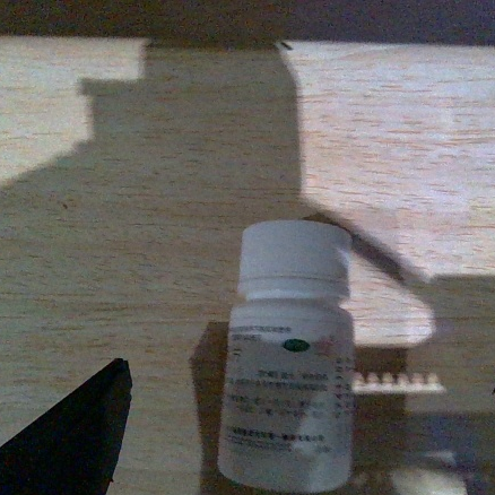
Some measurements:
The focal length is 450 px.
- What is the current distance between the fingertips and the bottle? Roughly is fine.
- 1 cm
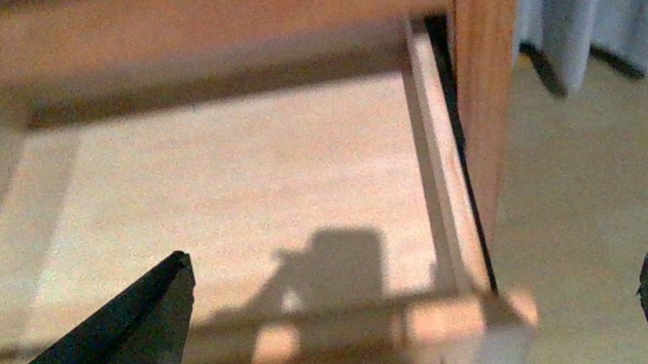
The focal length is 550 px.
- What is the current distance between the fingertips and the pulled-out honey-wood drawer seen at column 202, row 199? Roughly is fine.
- 34 cm
